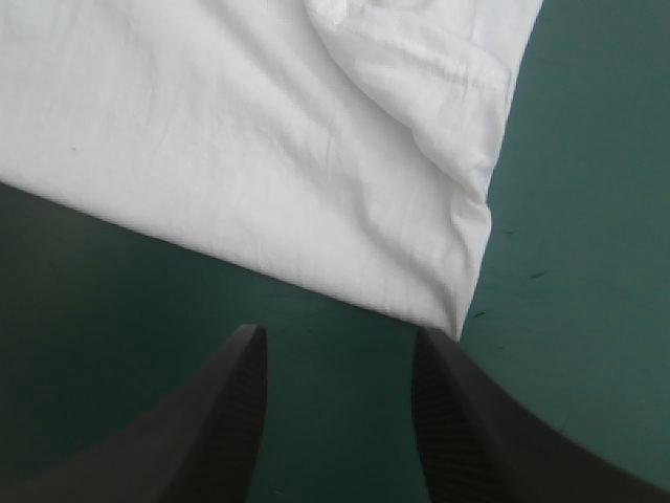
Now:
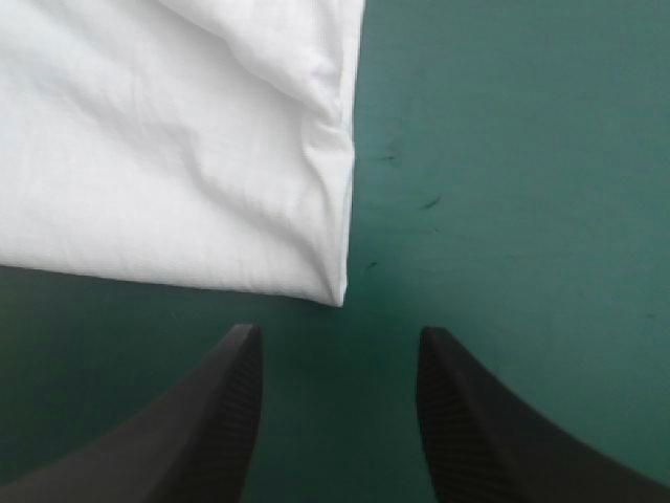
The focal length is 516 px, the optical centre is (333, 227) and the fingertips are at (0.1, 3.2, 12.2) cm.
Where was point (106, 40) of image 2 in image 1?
[314, 106]
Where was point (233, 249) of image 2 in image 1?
[381, 280]
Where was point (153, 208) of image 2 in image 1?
[326, 235]
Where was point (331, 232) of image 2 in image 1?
[467, 284]
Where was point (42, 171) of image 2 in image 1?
[250, 192]
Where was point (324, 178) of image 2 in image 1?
[466, 243]
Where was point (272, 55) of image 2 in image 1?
[447, 148]
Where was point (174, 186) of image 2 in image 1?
[343, 222]
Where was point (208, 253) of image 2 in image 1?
[362, 278]
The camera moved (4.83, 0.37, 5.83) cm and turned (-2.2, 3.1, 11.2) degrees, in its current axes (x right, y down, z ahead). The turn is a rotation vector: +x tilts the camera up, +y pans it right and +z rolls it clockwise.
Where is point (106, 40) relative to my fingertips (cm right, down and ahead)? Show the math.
In image 1: (314, 106)
Lens distortion: small
Without the rotation = (314, 106) rotated by (2.2, -3.1, -11.2) degrees = (260, 93)
Disparity in x = 260 - 106 = 154 px
Pixels from centre = 260 - 333 = -73 px
Depth = (focal length * move right - pixels from centre * move ahead) / disparity = (516 * 4.83 - (-73) * 5.83) / 154 = (2492.28 - (-425.59)) / 154 = 2917.87 / 154 = 18.9 cm
Right of the camera = (x - centre x) * depth / focal length = (106 - 333) * 18.9 / 516 = -8.3 cm
Down from the camera = (y - centre y) * depth / focal length = (40 - 227) * 18.9 / 516 = -6.8 cm
Offset = (right, down, depth) - fingertips = (-8.3, -6.8, 18.9) - (0.1, 3.2, 12.2) = (-8.4, -10.0, 6.7) cm
Is that point where the fingertips would close? no
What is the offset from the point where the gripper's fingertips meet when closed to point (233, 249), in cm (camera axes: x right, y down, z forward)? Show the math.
In image 1: (381, 280)
Lens distortion: small
Without the rotation = (381, 280) rotated by (2.2, -3.1, -11.2) degrees = (360, 252)
Disparity in x = 360 - 233 = 127 px
Pixels from centre = 360 - 333 = 27 px
Depth = (focal length * move right - pixels from centre * move ahead) / disparity = (516 * 4.83 - 27 * 5.83) / 127 = (2492.28 - 157.41) / 127 = 2334.87 / 127 = 18.4 cm
Right of the camera = (x - centre x) * depth / focal length = (233 - 333) * 18.4 / 516 = -3.6 cm
Down from the camera = (y - centre y) * depth / focal length = (249 - 227) * 18.4 / 516 = 0.8 cm
Offset = (right, down, depth) - fingertips = (-3.6, 0.8, 18.4) - (0.1, 3.2, 12.2) = (-3.7, -2.4, 6.2) cm
Is that point where the fingertips would close? no
